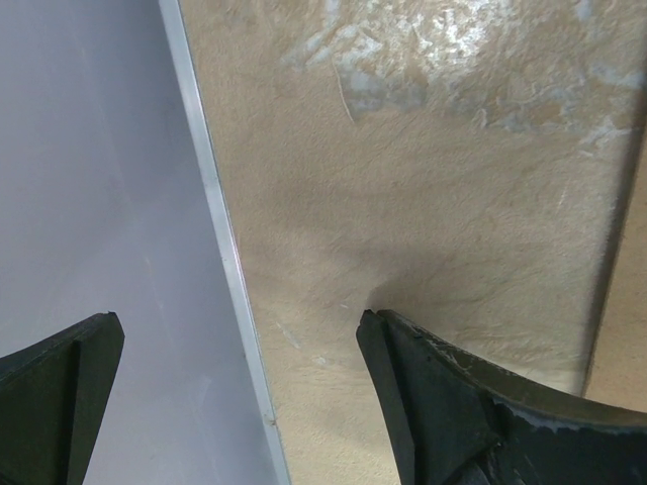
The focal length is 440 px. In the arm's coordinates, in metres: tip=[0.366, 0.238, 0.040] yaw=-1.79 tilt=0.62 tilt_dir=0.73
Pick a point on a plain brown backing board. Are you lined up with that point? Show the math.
Plain brown backing board: at (638, 381)
Going straight down, the gripper lands at: (279, 286)
Error right in the picture ≈ 0.109 m
Error up in the picture ≈ 0.006 m, after correcting for the viewing angle (in raw pixels, the point is below the landing spot)
Picture right, in the arm's axes = (cos(yaw), sin(yaw)) = (cos(-1.79), sin(-1.79)) = (-0.217, -0.976)
Picture up, in the arm's axes = (-sin(yaw), cos(yaw)) = (0.976, -0.217)
Move = error right * picture right + error up * picture up = 0.109 * (-0.217, -0.976) + 0.006 * (0.976, -0.217) = (-0.018, -0.108) m
New position = tip + move = (0.366, 0.238) + (-0.018, -0.108) = (0.348, 0.130) m
Length of the move = sqrt((-0.018)^2 + (-0.108)^2) = 0.109 m
Lined up (within 0.02 m)? 0.109 >= 0.02, so no
